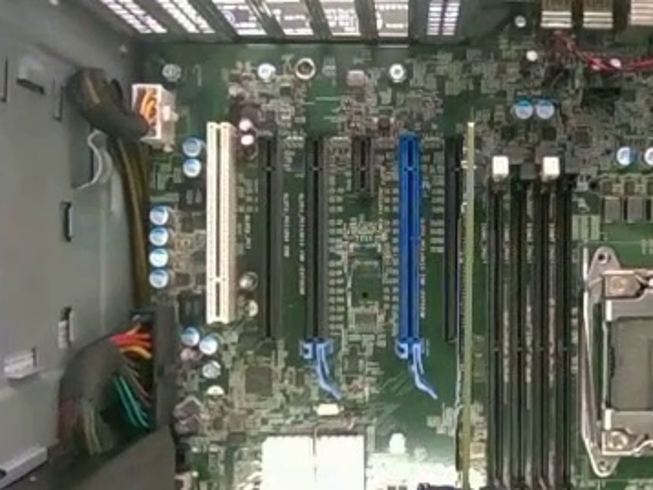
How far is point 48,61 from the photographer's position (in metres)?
0.261

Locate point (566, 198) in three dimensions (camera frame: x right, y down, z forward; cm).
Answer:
(10.5, -2.0, 30.6)

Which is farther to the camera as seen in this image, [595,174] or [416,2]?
[595,174]

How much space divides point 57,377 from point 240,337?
83 millimetres

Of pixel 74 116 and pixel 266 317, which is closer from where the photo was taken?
pixel 74 116

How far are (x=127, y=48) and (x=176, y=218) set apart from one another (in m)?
0.076

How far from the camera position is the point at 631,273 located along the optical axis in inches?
12.06

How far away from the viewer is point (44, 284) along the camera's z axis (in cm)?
26.0

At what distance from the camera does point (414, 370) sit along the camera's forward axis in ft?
1.021

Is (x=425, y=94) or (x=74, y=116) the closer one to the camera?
(x=74, y=116)

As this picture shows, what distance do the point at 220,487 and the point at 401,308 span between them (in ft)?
0.373

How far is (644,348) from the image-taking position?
306mm

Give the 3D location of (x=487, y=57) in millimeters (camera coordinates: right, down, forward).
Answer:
(72, -84, 317)

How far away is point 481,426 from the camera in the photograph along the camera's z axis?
0.316m

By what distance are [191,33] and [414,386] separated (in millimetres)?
182

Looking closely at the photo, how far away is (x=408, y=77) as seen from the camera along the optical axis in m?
0.321

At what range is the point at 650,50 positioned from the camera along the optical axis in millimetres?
306
